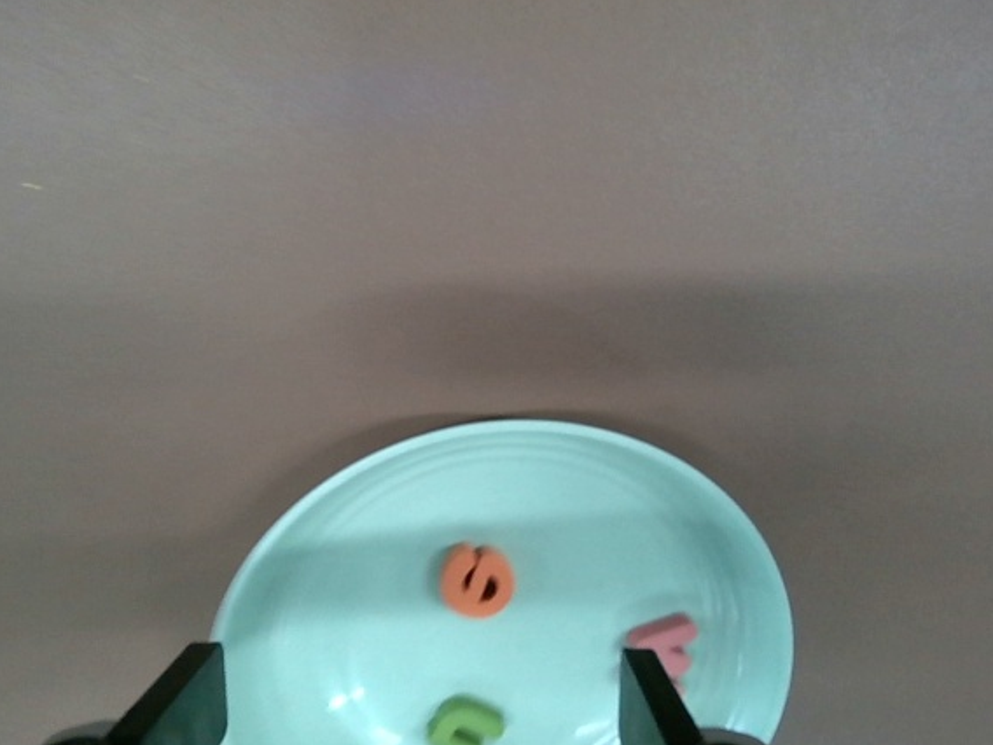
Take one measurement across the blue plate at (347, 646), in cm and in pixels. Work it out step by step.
Physical size ≈ 19.1 cm
Opposite edges: (215, 626), (791, 626)
Size in pixels = 791 - 215 = 576 px
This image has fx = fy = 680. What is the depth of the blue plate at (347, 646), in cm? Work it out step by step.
Depth = focal length · physical size / size in pixels = 680 · 19.1 / 576 = 22.5 cm
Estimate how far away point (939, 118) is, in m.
0.21
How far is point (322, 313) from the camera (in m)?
0.21
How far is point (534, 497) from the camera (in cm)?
22.9
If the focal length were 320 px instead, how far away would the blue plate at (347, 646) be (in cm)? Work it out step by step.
Depth = focal length · physical size / size in pixels = 320 · 19.1 / 576 = 10.6 cm
